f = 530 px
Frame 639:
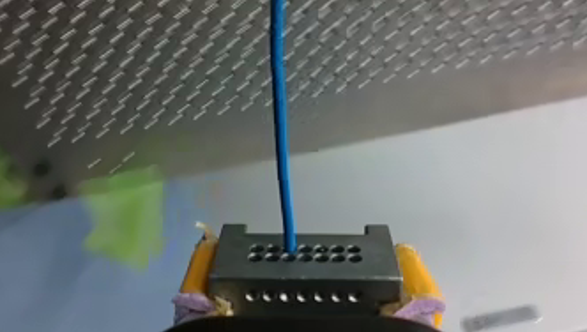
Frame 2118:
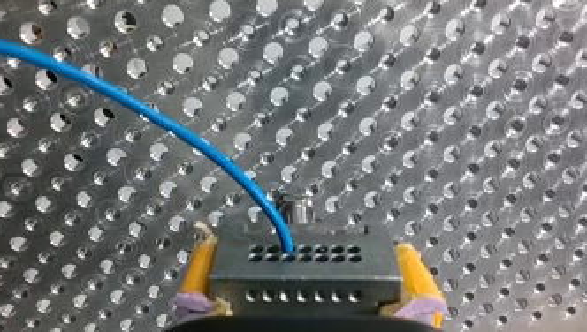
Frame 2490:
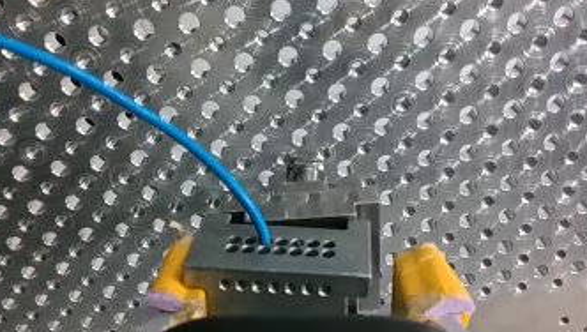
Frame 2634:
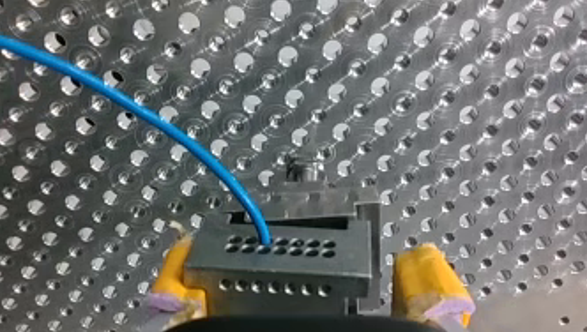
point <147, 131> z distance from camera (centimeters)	25.2
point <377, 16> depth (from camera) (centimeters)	22.6
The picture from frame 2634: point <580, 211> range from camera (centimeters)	26.8
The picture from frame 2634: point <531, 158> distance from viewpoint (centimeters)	25.5
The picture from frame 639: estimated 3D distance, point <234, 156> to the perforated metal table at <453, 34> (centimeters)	20.9
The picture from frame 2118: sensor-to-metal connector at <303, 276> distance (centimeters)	12.6
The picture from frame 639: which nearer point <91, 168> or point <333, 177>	point <91, 168>
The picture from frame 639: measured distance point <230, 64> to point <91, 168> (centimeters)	15.9
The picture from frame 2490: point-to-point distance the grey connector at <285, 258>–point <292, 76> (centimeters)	13.3
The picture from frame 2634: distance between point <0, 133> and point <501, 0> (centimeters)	23.2
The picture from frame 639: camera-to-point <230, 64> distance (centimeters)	41.0
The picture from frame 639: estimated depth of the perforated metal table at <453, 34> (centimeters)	41.8
